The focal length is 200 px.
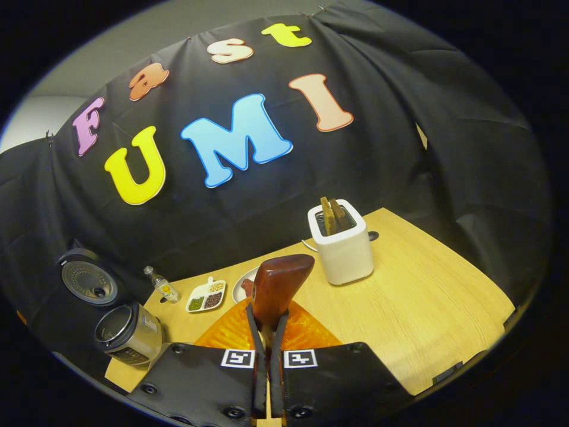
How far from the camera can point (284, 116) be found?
2.012 ft

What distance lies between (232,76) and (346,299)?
3.024ft

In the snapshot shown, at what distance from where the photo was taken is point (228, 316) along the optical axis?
0.325ft

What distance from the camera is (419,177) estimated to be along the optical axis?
69.3cm

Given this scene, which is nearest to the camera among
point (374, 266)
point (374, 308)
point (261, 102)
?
point (374, 308)

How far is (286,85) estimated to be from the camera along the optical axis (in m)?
0.578

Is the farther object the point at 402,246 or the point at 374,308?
the point at 402,246

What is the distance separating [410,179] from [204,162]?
86.7 cm

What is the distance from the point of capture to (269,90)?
579 millimetres

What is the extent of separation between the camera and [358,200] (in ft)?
2.395

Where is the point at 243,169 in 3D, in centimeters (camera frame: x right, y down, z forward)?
(-14.3, -18.1, 65.4)

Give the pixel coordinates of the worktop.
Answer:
[420,308]

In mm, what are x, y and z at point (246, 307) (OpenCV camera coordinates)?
(-24, 72, 111)

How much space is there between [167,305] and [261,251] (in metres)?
0.481

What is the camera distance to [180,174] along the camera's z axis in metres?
0.628

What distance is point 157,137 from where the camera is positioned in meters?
0.572

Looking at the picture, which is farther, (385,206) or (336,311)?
(385,206)

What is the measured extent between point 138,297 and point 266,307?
1128mm
